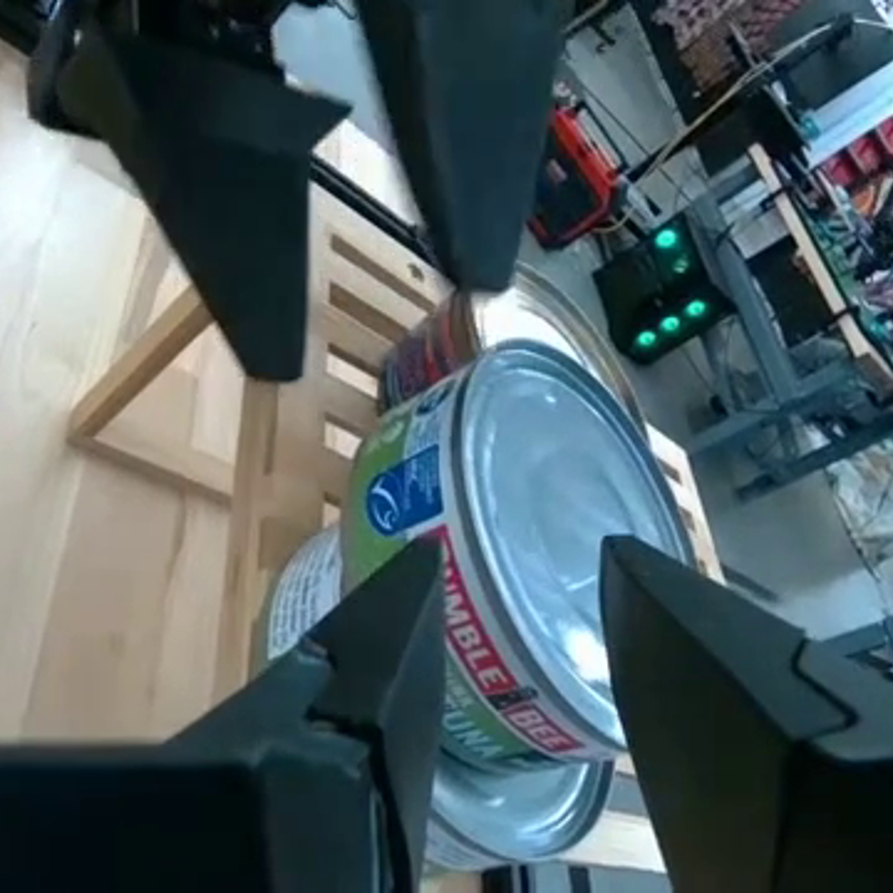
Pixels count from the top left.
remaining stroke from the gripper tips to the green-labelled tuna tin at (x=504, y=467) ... 0.044 meters
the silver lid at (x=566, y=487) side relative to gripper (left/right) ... Right
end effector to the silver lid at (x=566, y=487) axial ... 0.055 meters
